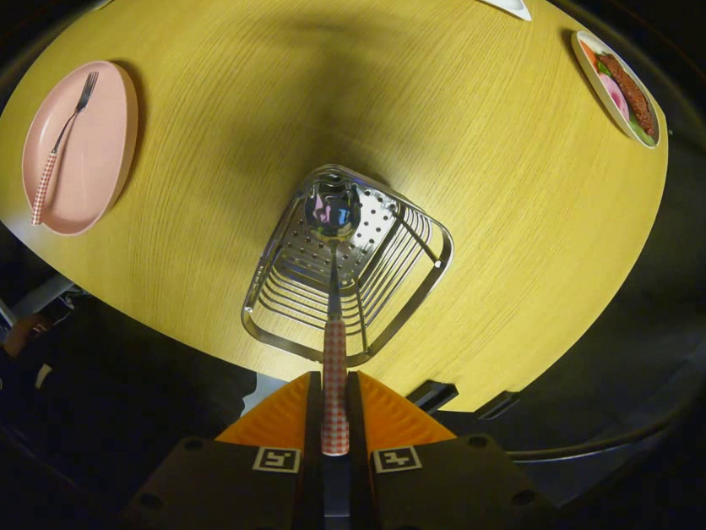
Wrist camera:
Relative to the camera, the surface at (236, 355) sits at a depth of 28 cm.
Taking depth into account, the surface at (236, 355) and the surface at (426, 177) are 29 cm apart.
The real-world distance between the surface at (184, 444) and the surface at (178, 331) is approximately 26 cm.
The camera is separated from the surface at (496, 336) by 28 cm.
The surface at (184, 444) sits 6 cm from the camera.
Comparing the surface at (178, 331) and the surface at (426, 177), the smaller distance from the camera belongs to the surface at (426, 177).
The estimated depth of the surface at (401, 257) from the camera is 23 cm.
